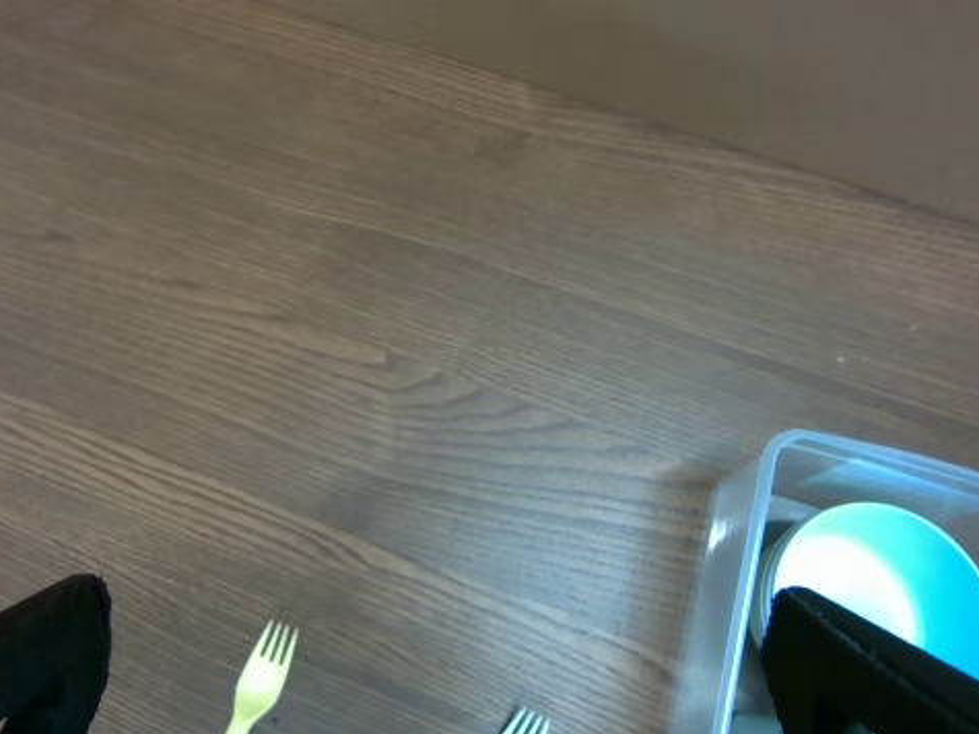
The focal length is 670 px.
In the photo, the fork at (264,673) is found to the left of the gripper.
To face the fork at (264,673) head-on, the arm should shift in its camera frame down.
The photo places the container at (916,485) at a depth of 363 millimetres.
To grasp the container at (916,485), the jaws have to slide right.
